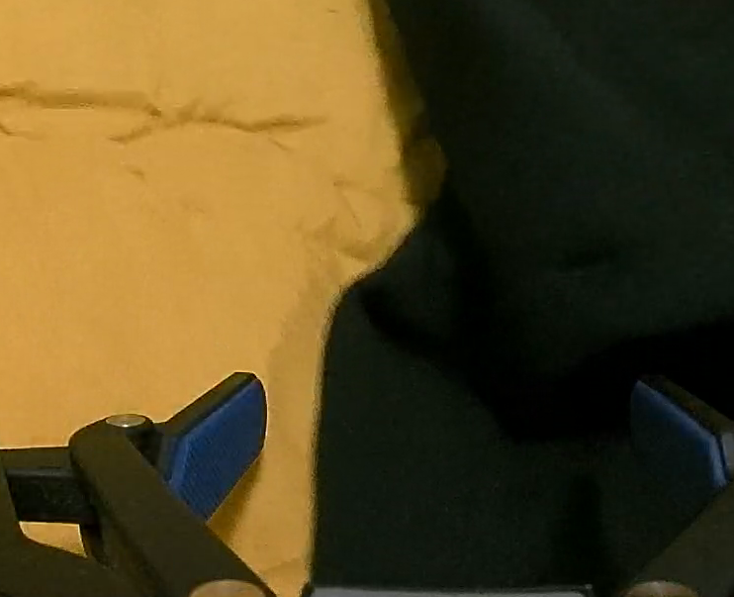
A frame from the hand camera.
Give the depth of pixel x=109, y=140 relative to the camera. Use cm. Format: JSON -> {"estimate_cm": 24.0}
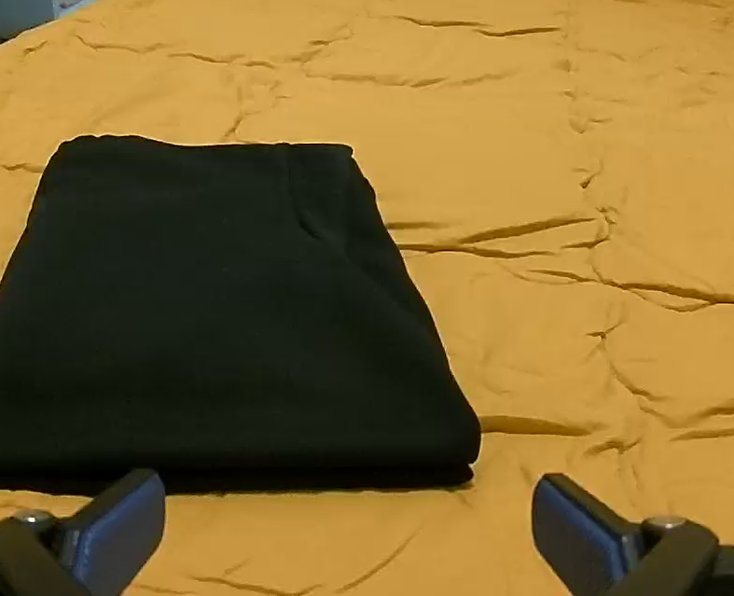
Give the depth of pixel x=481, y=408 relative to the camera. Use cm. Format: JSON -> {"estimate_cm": 43.1}
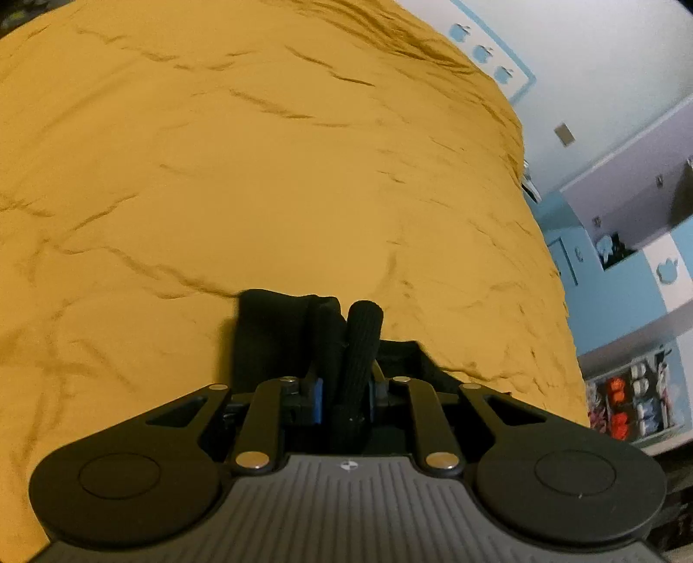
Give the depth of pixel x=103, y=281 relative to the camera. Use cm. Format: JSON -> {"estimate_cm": 22.3}
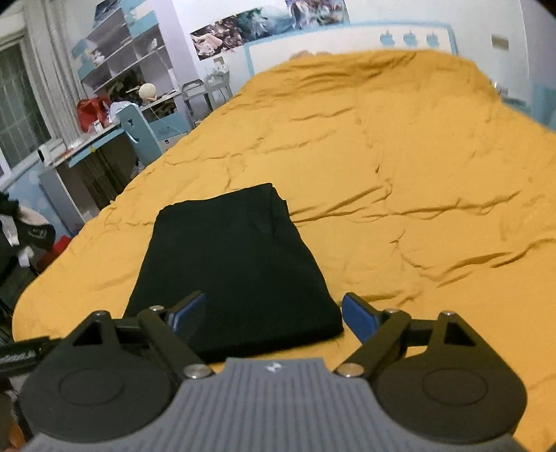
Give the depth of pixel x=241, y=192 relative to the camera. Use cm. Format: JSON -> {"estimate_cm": 57.4}
